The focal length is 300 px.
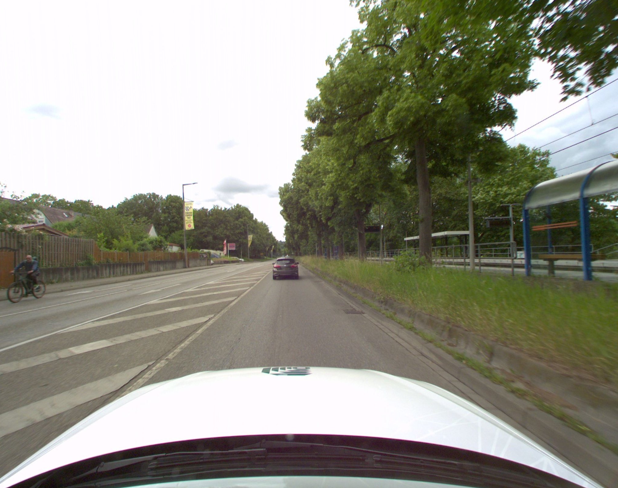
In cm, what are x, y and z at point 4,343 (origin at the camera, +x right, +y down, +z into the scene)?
(-559, 179, 484)

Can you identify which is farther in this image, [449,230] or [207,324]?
[449,230]

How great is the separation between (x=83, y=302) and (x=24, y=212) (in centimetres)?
1662

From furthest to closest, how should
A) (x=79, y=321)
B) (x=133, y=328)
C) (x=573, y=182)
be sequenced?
(x=573, y=182) → (x=79, y=321) → (x=133, y=328)

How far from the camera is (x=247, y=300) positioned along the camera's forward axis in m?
10.0

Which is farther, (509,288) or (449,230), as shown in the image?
(449,230)

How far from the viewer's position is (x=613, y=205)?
88.3 ft

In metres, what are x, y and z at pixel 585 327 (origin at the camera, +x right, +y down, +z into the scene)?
(2.97, 0.90, 3.47)

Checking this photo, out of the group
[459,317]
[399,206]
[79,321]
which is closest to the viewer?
[459,317]

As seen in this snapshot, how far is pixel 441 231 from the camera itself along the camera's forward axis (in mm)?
37660

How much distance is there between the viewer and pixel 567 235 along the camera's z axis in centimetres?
2994

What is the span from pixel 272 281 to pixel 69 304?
10852 millimetres

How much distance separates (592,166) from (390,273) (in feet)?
15.6

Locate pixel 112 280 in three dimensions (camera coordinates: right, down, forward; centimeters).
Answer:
(-1330, 239, 1864)

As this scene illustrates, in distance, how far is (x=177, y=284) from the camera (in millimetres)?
16011

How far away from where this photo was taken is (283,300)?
10187mm

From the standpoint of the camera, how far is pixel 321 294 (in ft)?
38.1

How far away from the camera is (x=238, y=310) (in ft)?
26.7

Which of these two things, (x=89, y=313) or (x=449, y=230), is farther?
(x=449, y=230)

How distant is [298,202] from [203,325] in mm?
20792

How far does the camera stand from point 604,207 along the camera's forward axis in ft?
96.3

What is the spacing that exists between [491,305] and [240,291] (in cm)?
1009

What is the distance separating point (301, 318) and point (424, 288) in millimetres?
2918
